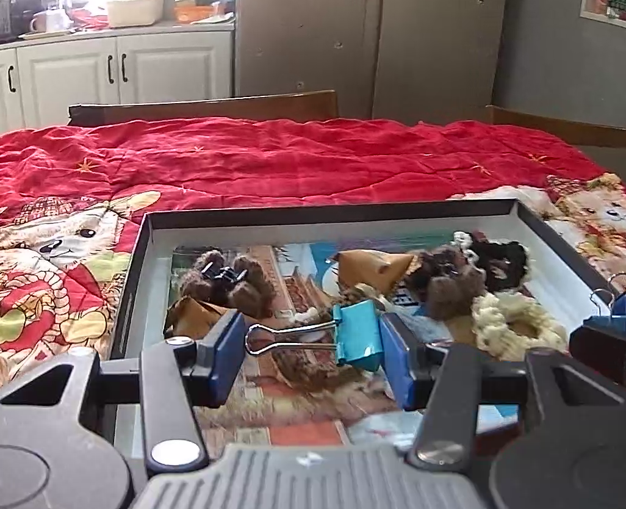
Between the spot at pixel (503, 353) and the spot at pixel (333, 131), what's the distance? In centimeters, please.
40.9 centimeters

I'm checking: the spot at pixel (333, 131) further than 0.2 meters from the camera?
yes

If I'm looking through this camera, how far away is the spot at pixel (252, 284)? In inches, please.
11.0 inches

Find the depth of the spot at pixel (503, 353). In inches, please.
10.1 inches

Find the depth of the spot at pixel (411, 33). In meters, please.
1.340 meters

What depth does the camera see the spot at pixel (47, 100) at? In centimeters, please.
154.9 centimeters

